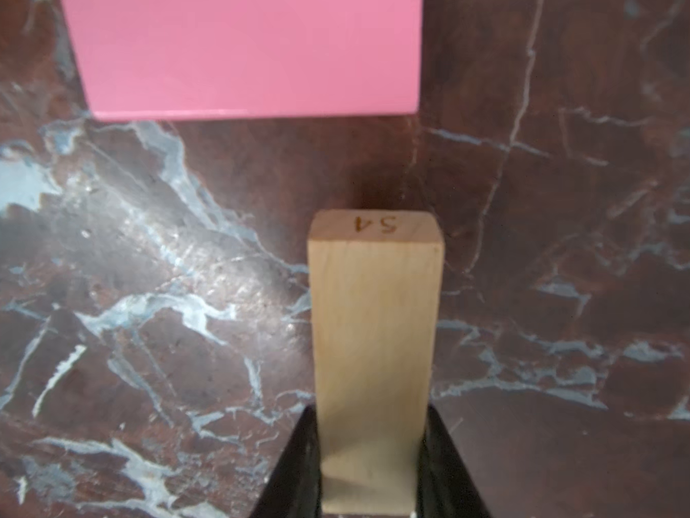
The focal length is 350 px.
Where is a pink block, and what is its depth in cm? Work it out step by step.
Pixel: (229, 17)
Endpoints: (66, 20), (421, 12)
Size in pixels = √((421 − 66)² + (20 − 12)²) = 355 px
Real size ≈ 6.0 cm
Depth = focal length × real size ÷ size in pixels = 350 × 6.0 ÷ 355 = 5.9 cm
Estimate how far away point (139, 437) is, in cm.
10.8
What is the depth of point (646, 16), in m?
0.073
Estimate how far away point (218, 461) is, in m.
0.112
